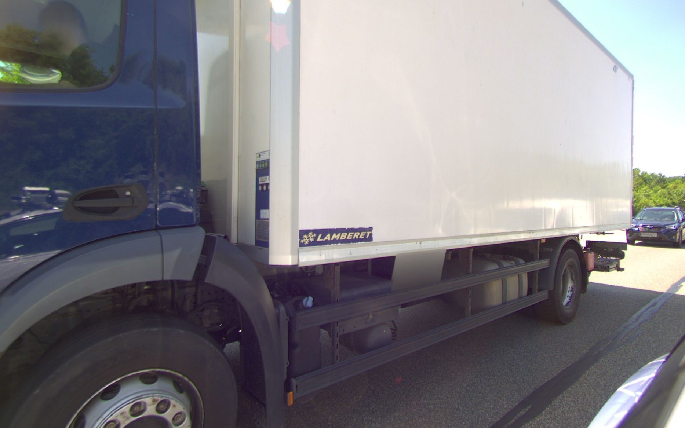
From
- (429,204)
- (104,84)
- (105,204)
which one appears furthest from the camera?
(429,204)

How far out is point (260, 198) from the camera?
2381 millimetres

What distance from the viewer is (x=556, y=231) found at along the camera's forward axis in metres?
4.39

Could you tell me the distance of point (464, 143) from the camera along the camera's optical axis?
3135mm

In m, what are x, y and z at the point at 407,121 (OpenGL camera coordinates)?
(0.48, 0.64, -2.64)

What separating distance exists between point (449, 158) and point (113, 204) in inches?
94.1

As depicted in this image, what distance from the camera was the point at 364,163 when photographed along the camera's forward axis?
2.34 m

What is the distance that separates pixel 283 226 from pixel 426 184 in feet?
4.03

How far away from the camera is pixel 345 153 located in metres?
2.18

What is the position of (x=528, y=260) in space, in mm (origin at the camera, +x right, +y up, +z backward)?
(2408, -578, -4749)

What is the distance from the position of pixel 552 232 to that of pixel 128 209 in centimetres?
438

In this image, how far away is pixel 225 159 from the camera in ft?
6.17

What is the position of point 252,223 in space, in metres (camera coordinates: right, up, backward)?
(-0.60, -0.06, -2.42)

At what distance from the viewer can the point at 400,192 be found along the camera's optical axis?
2.62 m

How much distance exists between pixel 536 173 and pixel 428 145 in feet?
6.26

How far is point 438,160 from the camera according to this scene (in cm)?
291

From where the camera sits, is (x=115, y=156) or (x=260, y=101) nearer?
(x=115, y=156)

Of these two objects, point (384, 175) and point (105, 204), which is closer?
point (105, 204)

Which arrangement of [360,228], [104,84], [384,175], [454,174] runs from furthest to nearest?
[454,174] → [384,175] → [360,228] → [104,84]

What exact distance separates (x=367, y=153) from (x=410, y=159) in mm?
452

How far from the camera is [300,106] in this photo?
2.00 meters

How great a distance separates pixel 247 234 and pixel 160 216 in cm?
82

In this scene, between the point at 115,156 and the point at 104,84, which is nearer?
the point at 115,156
